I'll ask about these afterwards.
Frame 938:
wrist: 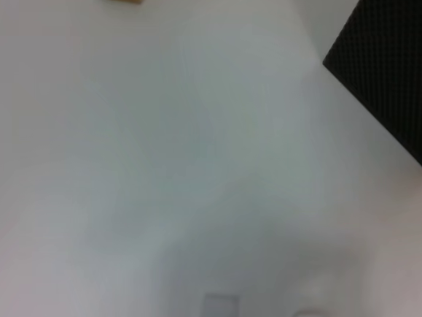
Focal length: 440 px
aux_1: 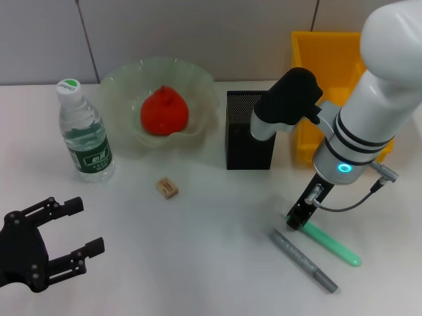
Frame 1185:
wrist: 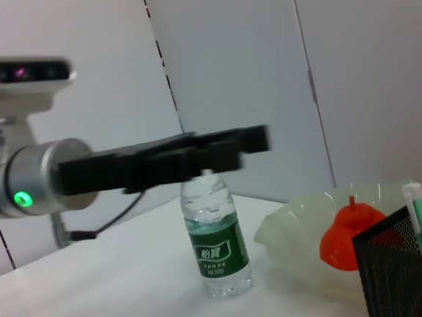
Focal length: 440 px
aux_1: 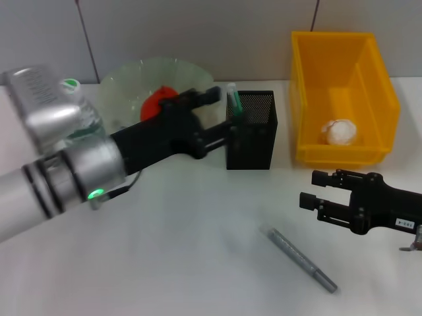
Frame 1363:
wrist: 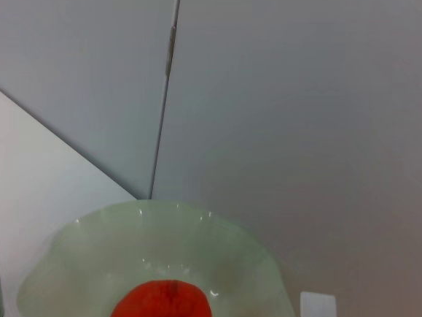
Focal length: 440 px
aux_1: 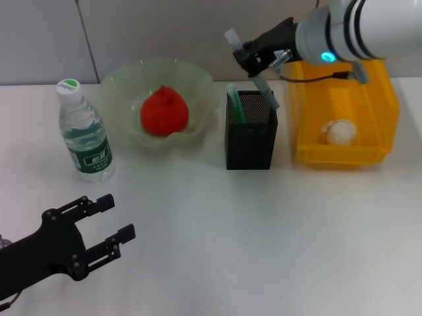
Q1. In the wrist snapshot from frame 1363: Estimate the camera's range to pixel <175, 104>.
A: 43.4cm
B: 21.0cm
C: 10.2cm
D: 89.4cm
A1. A

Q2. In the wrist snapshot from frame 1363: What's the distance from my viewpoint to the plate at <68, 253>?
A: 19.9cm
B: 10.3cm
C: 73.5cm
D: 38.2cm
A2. D

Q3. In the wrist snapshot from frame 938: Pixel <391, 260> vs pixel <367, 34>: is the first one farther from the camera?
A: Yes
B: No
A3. A

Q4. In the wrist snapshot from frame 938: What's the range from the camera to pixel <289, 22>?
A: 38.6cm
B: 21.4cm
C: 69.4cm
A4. B

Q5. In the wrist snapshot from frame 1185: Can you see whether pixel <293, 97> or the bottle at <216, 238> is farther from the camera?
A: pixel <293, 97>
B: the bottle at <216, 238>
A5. A

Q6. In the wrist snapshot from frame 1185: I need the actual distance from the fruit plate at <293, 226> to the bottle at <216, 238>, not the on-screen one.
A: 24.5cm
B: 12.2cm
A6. B

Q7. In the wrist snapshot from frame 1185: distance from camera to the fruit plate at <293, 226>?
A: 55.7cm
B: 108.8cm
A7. A

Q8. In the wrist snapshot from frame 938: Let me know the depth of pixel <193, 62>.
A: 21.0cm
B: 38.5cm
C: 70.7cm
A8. A

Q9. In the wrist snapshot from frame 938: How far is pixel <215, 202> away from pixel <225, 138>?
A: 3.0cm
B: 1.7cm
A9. A

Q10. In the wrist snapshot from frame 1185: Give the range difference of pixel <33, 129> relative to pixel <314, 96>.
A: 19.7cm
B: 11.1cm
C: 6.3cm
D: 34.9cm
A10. A

